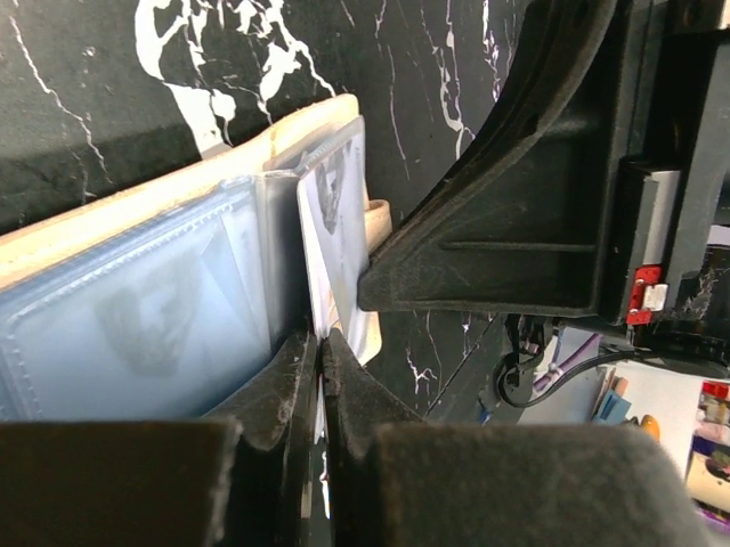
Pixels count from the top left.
The surface at x=272, y=193 lies at roughly 13.2cm from the camera.
Seen from the camera, the surface at x=511, y=415 lies at a depth of 40.5cm.
The surface at x=700, y=446 appears at a camera distance of 272.9cm.
Going straight from the surface at x=251, y=337 to the surface at x=272, y=193 covers 4.0cm.
Looking through the camera, the surface at x=284, y=73 is about 14.5cm away.
Measured from the camera, the surface at x=504, y=52 is 27.6cm away.
From where the picture was taken, the surface at x=225, y=149 is about 13.1cm away.
